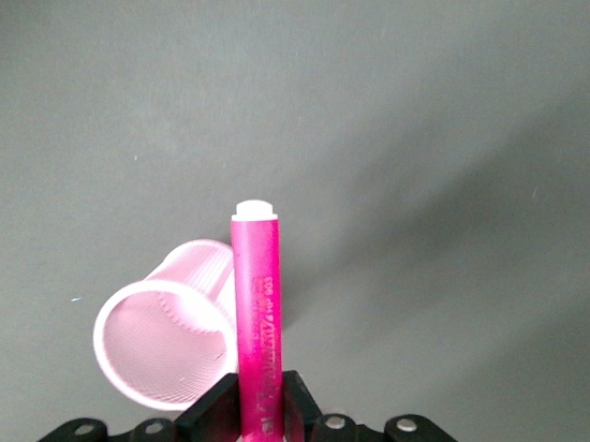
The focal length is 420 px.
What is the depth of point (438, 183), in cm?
30.3
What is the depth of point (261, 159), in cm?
30.8
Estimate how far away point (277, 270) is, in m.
0.139
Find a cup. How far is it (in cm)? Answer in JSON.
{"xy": [164, 340], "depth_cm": 33.2}
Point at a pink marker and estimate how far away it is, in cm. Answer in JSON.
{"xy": [255, 222], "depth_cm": 13.3}
